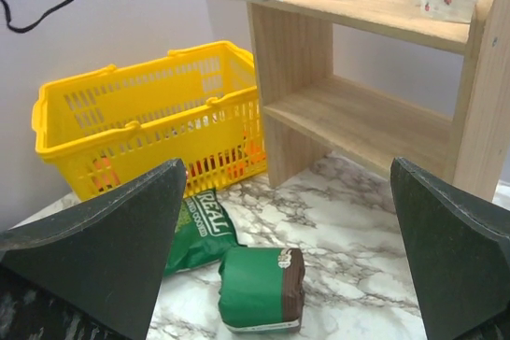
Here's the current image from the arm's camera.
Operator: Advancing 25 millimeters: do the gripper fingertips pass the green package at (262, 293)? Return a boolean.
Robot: false
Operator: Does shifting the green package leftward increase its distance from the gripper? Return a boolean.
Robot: true
